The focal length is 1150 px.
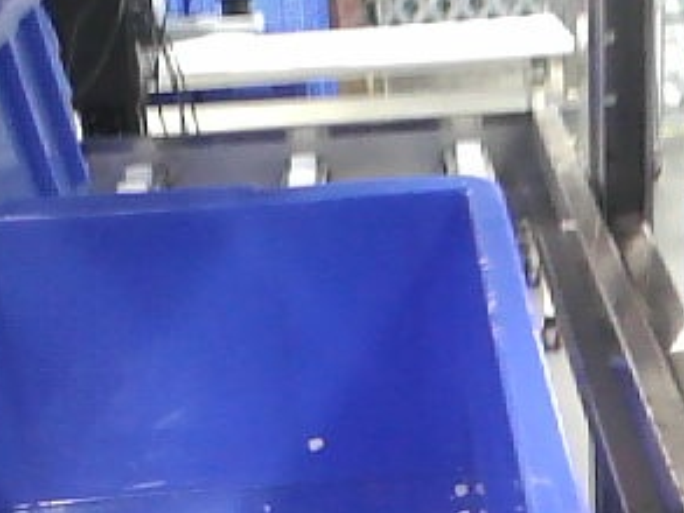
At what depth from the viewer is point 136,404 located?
0.593 metres

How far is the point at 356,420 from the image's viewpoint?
59.5cm

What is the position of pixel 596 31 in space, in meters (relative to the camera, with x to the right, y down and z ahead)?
(0.192, -0.170, 0.866)

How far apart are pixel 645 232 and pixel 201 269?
1.319 feet

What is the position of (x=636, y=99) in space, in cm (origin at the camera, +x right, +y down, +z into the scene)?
(22.6, -12.2, 87.7)

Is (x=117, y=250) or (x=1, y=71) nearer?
(x=117, y=250)

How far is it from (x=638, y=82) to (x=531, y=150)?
118 mm

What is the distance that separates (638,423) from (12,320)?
334mm

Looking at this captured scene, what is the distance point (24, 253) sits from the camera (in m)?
0.561

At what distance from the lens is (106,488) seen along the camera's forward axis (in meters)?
0.612

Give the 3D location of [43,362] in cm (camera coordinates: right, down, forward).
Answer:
(-14.5, 5.2, 58.4)

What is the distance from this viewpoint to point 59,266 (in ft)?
1.847

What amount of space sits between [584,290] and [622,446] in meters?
0.168

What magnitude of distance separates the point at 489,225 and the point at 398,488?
0.548 ft

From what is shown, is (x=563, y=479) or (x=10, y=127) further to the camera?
(x=10, y=127)

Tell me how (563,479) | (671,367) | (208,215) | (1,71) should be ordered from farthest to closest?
(1,71), (671,367), (208,215), (563,479)

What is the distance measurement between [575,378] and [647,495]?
10.5cm

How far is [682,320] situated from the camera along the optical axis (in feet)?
2.354

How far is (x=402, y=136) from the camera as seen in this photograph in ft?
3.260

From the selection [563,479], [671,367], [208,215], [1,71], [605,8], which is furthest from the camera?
[605,8]

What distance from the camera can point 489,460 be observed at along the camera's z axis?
51.7 centimetres

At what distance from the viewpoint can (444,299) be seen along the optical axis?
0.563 m

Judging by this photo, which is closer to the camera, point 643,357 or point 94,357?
point 94,357
